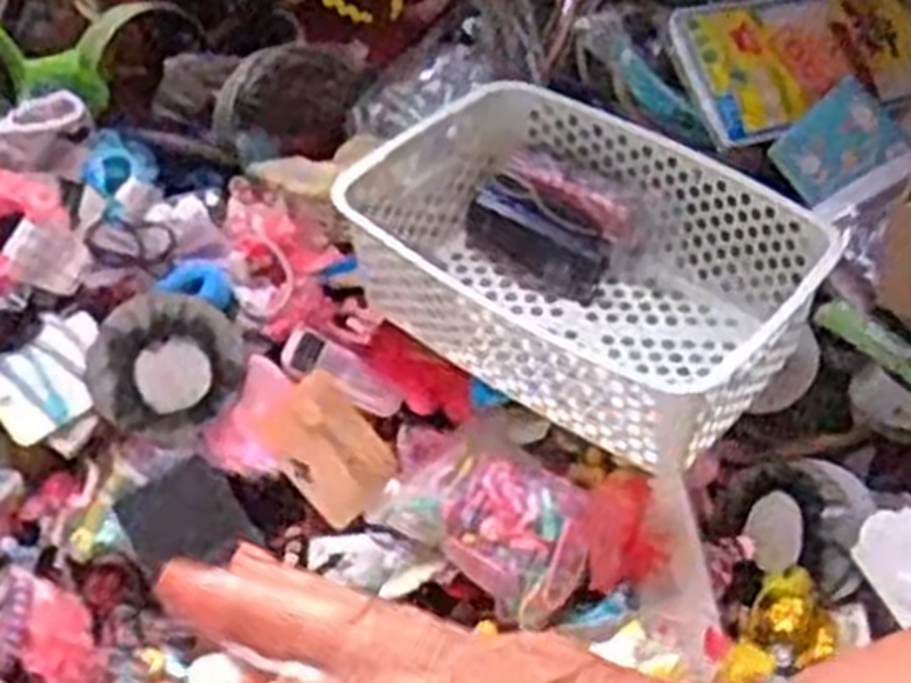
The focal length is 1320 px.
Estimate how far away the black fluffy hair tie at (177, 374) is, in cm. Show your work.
Edges: (86, 363), (247, 363)
Real size ≈ 10.4 cm
Size in pixels = 247 − 86 = 161 px
Depth = focal length × real size / size in pixels = 1320 × 10.4 / 161 = 85.3 cm
